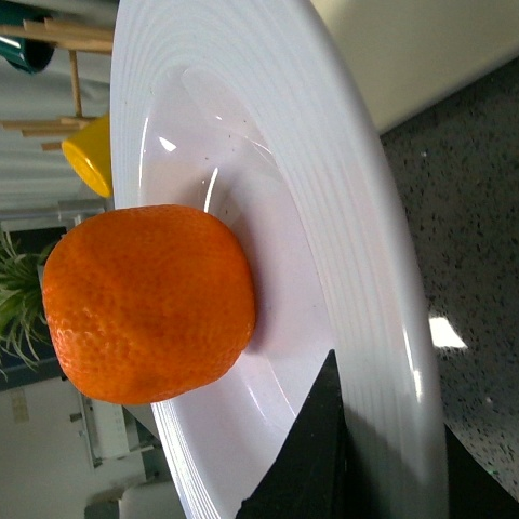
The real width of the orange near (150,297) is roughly 6 cm.
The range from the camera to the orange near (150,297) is 12 cm.
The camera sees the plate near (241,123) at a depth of 13 cm.
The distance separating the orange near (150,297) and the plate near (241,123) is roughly 6 cm.
